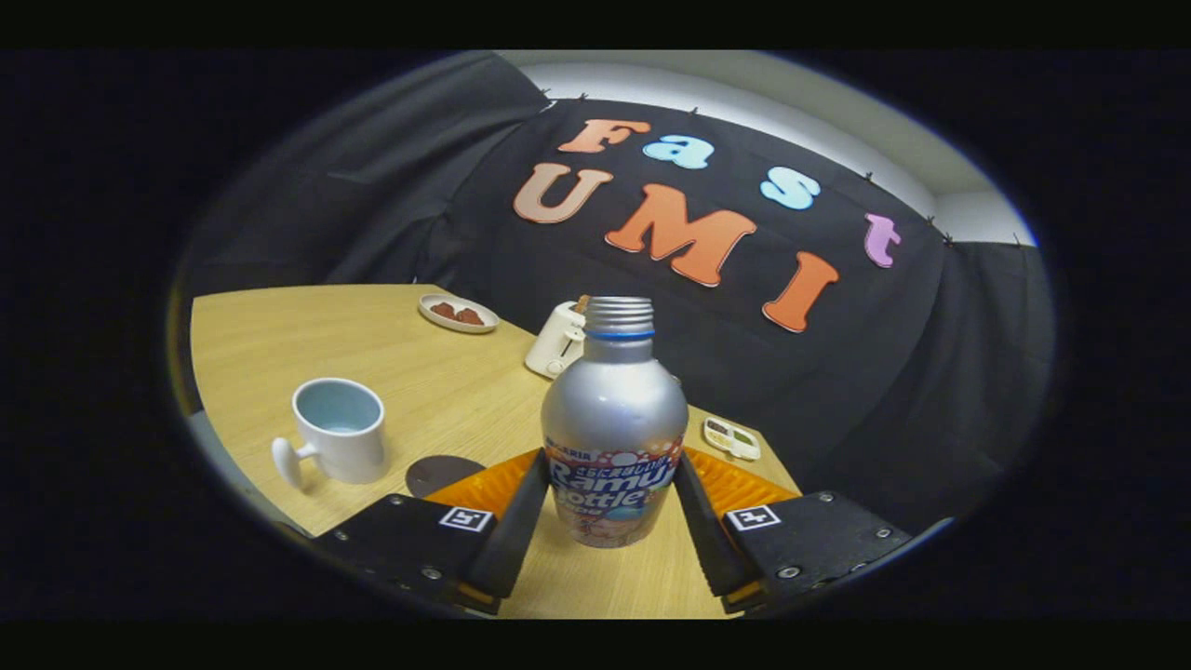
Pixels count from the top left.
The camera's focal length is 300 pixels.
need width of the bottle
6.0 cm

what is distance of the bottle to the camera
10.6 cm

